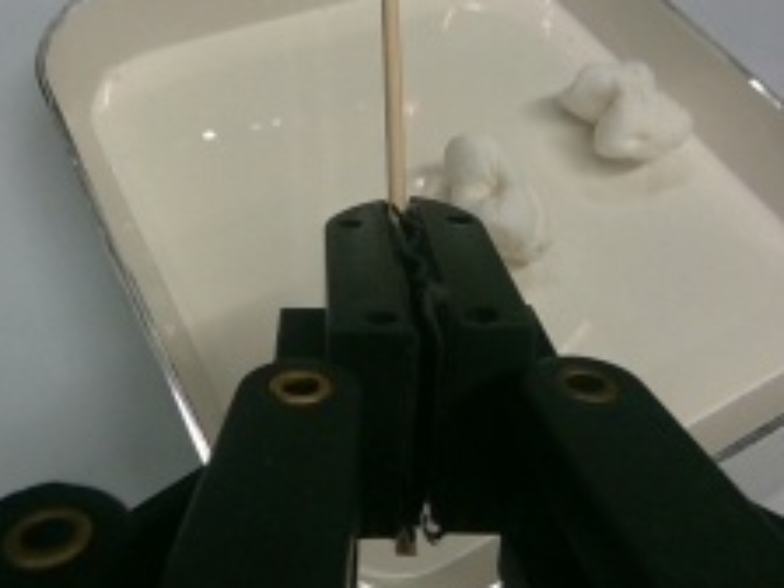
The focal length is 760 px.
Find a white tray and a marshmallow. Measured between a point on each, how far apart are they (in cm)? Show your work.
White tray: pixel (729, 274), depth: about 16.5 cm
Marshmallow: pixel (488, 187), depth: about 16.1 cm
Gap in the image plane: about 5.7 cm
Depth gap = 16.5 - 16.1 = 0.4 cm
Distance = sqrt(gap in the image plane^2 + depth gap^2) = sqrt(5.7^2 + 0.4^2) = 5.7 cm
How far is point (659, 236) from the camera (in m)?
0.170
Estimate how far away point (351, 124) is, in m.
0.182
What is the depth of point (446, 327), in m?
0.078
